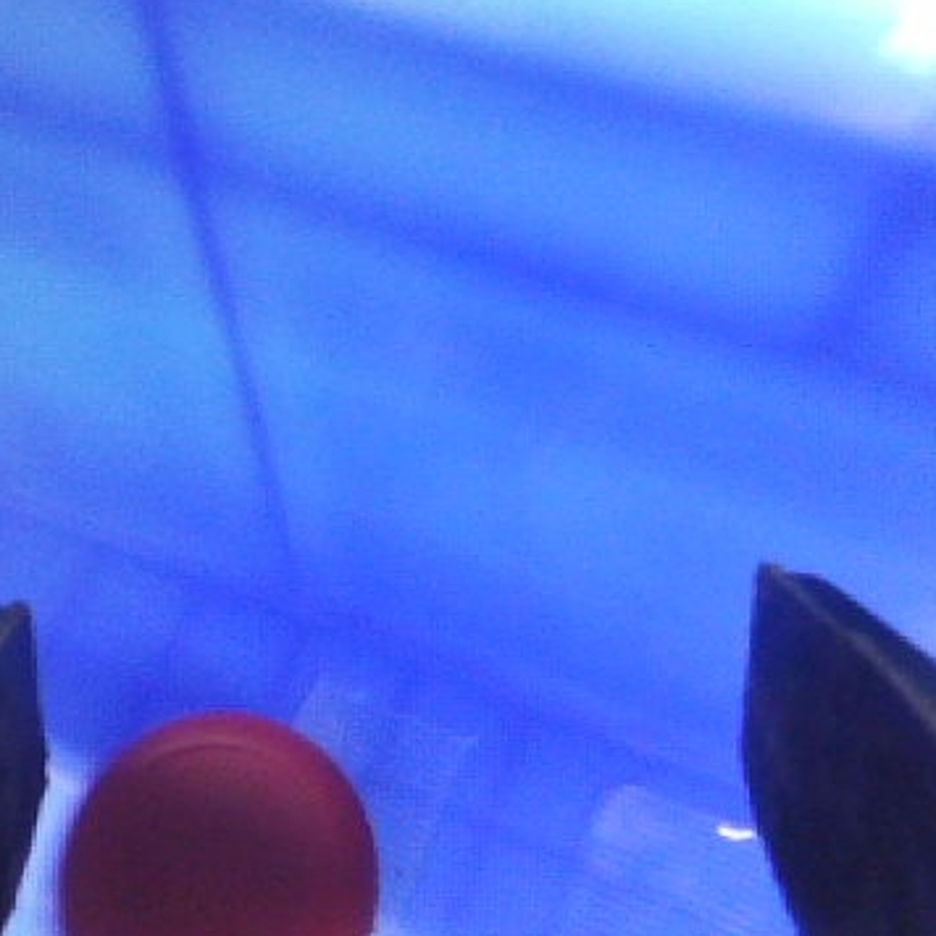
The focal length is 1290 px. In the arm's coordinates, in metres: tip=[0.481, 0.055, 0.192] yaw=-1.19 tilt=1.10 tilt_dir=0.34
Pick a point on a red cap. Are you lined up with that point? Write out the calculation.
Red cap: pixel (219, 850)
Where the gripper would land if lowered vertically: (365, 899)
Error right in the image ≈ -0.017 m
Error up in the image ≈ 0.006 m
Image right, in the arm's axes = (cos(yaw), sin(yaw)) = (cos(-1.19), sin(-1.19)) = (0.372, -0.928)
Image up, in the arm's axes = (-sin(yaw), cos(yaw)) = (0.928, 0.372)
Move = error right × image right + error up × image up = -0.017 × (0.372, -0.928) + 0.006 × (0.928, 0.372) = (-0.001, 0.018) m
New position = tip + move = (0.481, 0.055) + (-0.001, 0.018) = (0.480, 0.073) m
Length of the move = √((-0.001)² + 0.018²) = 0.018 m
Lined up (within 0.02 m)? 0.018 < 0.02, so yes
